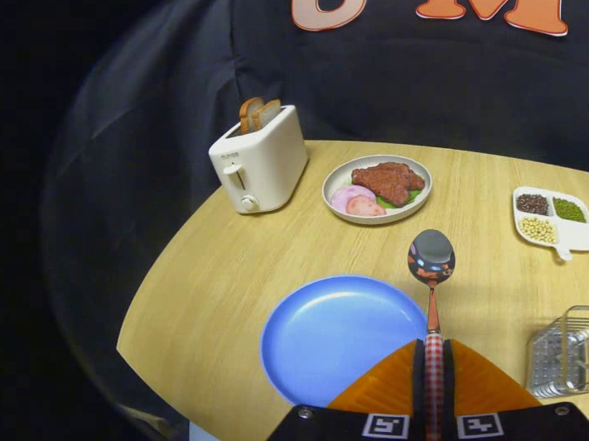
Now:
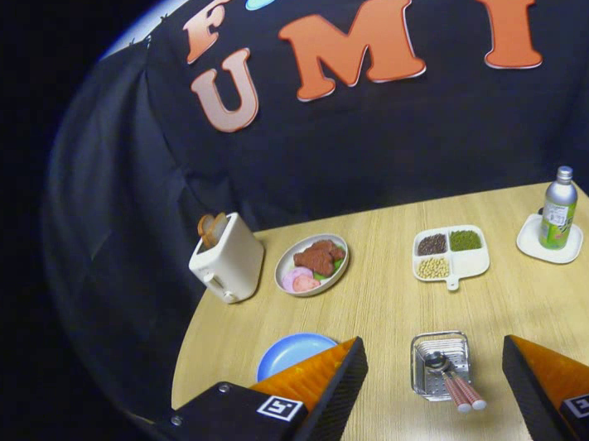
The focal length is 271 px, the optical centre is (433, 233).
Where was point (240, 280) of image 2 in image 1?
[272, 183]
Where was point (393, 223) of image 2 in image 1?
[482, 170]
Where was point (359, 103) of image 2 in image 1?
[483, 38]
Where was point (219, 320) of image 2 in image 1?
[222, 233]
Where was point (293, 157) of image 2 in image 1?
[380, 72]
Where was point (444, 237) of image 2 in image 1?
[545, 200]
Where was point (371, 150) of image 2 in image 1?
[476, 89]
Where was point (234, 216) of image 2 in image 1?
[289, 108]
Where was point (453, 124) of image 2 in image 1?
[572, 93]
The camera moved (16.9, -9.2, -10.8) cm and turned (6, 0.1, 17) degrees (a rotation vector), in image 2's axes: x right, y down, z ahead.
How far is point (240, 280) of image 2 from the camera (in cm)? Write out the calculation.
Match in image 1: (272, 183)
Lens distortion: too large to triangulate
Estimated depth ≈ 51.9 cm
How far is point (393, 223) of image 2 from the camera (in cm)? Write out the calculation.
Match in image 1: (482, 170)
Lens distortion: too large to triangulate
Estimated depth ≈ 71.0 cm
